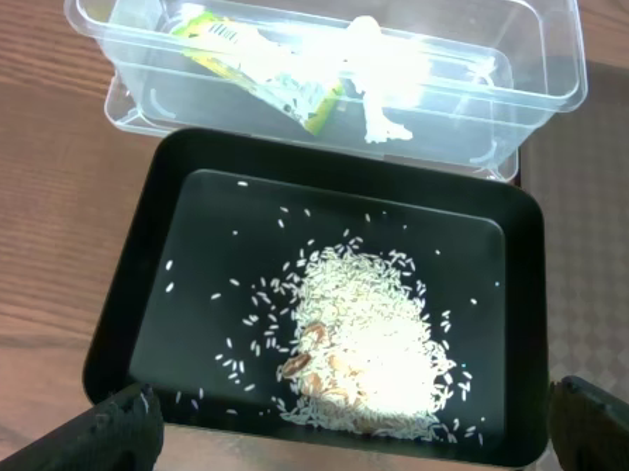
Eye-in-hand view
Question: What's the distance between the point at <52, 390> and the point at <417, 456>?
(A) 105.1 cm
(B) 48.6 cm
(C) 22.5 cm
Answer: C

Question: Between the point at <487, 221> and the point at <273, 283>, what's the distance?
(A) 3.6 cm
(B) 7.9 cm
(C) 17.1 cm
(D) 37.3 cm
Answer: C

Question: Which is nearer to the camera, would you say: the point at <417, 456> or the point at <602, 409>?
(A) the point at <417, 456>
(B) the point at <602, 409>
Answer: B

